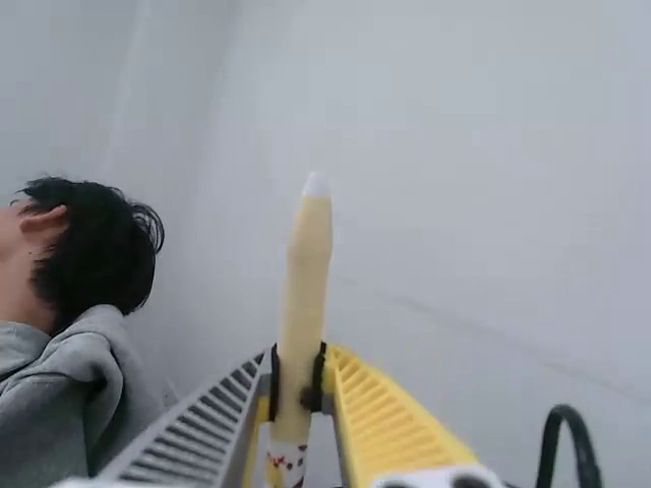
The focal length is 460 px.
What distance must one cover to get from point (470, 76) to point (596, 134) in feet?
0.682

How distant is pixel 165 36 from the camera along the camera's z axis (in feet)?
3.775

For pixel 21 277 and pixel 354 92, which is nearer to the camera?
pixel 21 277

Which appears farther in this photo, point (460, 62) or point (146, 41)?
point (146, 41)

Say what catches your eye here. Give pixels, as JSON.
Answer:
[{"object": "pen", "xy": [305, 275]}]

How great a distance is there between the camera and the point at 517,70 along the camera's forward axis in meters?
0.653

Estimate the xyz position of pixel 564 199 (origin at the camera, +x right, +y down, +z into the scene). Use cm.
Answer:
(32.2, -5.0, 59.9)

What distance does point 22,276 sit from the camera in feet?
1.841

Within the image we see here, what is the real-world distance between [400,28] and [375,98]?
12.2 centimetres

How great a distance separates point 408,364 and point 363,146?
387mm

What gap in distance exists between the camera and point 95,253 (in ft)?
1.978

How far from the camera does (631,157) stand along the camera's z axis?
0.548m

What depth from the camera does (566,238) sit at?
59.5 centimetres

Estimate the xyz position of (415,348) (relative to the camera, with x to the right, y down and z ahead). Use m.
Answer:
(0.162, 0.174, 0.737)

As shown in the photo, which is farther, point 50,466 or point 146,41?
point 146,41

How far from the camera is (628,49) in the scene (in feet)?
1.822

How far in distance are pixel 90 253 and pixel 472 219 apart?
0.533 m

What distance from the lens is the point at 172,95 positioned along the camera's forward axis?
3.887 feet
